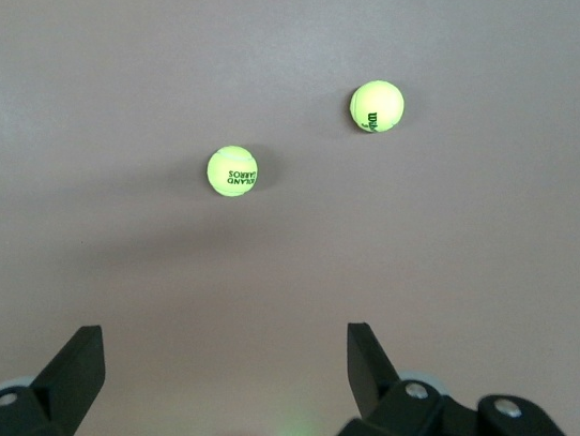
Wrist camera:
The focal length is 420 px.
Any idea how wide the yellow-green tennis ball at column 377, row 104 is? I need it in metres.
Roughly 0.067 metres.
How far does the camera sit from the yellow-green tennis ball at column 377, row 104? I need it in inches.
Roughly 20.6 inches.
